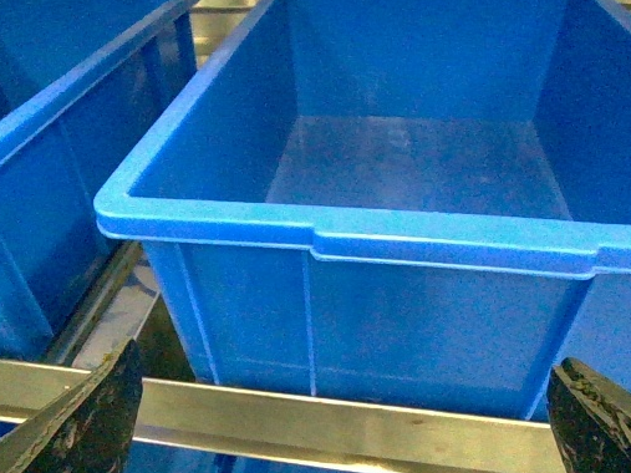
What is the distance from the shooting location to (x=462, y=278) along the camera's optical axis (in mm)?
235

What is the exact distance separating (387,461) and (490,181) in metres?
0.355

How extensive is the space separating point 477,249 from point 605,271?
0.197 ft

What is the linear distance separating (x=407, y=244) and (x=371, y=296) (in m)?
0.050

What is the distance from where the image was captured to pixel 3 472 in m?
0.063

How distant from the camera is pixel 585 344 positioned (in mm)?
259

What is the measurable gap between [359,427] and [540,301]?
144mm

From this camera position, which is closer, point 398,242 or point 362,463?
point 398,242

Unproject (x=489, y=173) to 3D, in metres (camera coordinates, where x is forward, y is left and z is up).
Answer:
(0.580, -0.201, 0.072)

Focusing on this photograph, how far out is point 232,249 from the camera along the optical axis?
0.814 ft

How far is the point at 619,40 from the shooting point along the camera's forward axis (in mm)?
445

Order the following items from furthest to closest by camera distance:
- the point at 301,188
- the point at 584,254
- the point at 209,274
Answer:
the point at 301,188
the point at 209,274
the point at 584,254

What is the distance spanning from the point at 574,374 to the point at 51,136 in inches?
15.08

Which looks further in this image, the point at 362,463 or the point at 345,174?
the point at 345,174

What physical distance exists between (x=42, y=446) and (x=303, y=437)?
0.936ft

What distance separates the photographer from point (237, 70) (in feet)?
1.435

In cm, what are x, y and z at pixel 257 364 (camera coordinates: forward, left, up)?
(32.4, 3.9, -8.5)

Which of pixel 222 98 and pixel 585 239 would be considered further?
pixel 222 98

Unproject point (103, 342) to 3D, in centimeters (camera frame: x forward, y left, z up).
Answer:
(39.3, 17.2, -8.6)

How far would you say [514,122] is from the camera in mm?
671

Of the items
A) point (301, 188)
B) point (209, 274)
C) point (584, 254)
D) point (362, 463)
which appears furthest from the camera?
point (301, 188)

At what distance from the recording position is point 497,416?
0.324 meters

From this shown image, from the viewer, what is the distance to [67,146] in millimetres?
385
